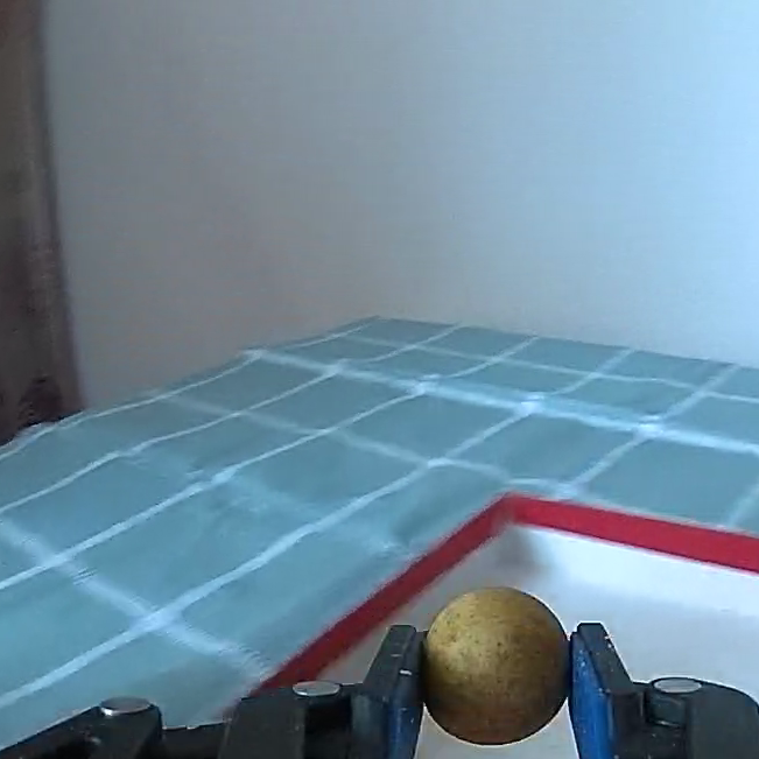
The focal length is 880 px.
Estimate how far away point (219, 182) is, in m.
1.02
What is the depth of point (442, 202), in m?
0.95
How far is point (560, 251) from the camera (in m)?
0.93
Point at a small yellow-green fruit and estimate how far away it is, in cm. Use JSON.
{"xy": [492, 642], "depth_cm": 12.1}
